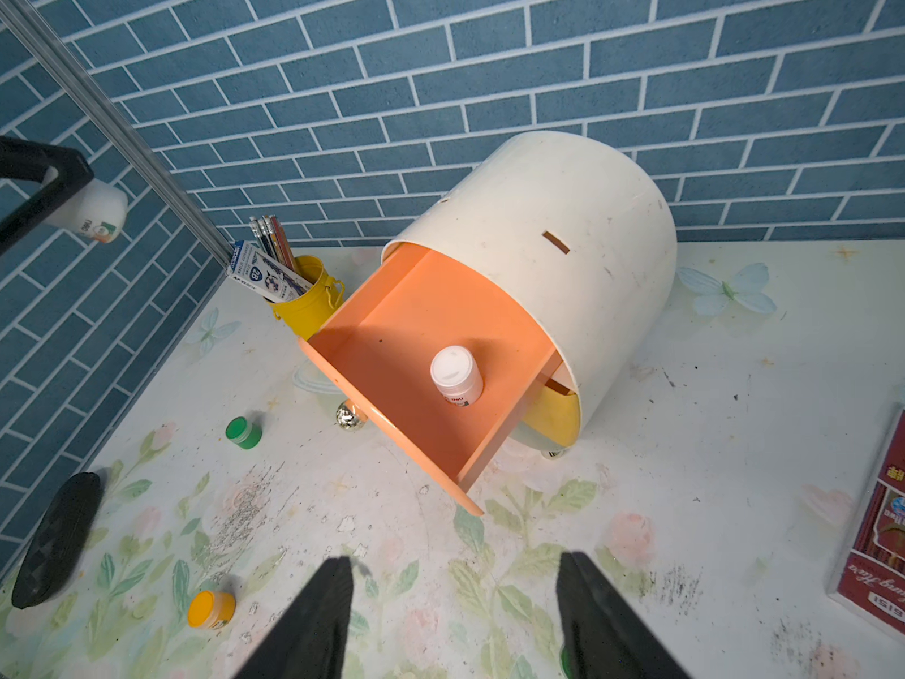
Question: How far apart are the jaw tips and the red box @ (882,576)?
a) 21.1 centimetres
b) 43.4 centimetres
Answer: b)

